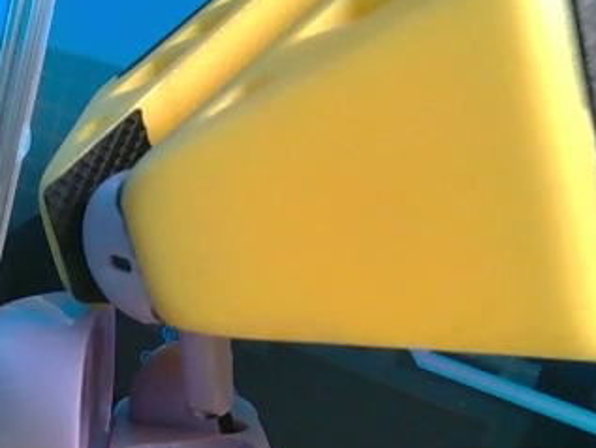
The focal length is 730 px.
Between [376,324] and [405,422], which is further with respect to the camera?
[405,422]

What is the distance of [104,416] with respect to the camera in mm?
81

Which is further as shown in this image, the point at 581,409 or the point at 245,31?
the point at 581,409

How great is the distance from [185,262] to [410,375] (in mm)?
721

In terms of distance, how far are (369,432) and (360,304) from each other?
0.74 meters

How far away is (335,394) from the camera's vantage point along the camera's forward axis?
77.9 cm

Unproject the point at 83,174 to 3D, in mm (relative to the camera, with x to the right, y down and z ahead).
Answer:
(-23, -5, 77)

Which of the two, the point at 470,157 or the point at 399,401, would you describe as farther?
the point at 399,401

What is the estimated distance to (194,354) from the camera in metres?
0.08

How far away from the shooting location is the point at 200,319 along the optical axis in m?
0.06

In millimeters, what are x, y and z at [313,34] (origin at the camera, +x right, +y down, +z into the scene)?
(1, -16, 66)

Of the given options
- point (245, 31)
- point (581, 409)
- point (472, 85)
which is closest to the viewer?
point (472, 85)

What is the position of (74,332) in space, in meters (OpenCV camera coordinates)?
(-0.023, 0.011, 0.074)

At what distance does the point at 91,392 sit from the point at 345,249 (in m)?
0.03

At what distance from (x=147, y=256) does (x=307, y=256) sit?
1.4 centimetres

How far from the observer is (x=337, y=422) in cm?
78.0

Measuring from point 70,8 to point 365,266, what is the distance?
85.4cm

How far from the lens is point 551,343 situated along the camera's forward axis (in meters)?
0.06

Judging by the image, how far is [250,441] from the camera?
0.269 ft

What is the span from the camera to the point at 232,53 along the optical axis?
9.3cm

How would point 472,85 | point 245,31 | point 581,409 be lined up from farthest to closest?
1. point 581,409
2. point 245,31
3. point 472,85

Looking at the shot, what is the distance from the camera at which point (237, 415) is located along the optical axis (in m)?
0.09
